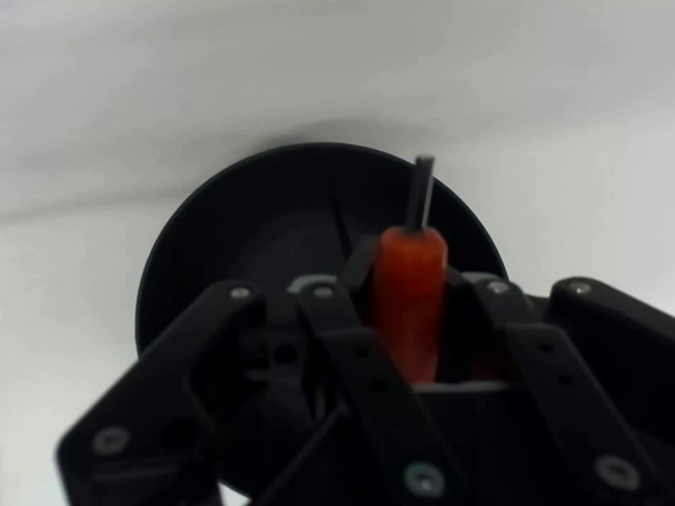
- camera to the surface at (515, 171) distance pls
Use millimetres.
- Looks like 275 mm.
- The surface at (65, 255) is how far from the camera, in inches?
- Somewhere near 11.1 in.
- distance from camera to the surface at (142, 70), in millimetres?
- Close to 271 mm.
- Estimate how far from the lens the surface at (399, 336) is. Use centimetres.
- About 14.3 cm.
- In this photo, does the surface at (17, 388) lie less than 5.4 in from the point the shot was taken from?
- Nope.
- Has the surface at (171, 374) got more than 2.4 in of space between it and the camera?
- Yep.
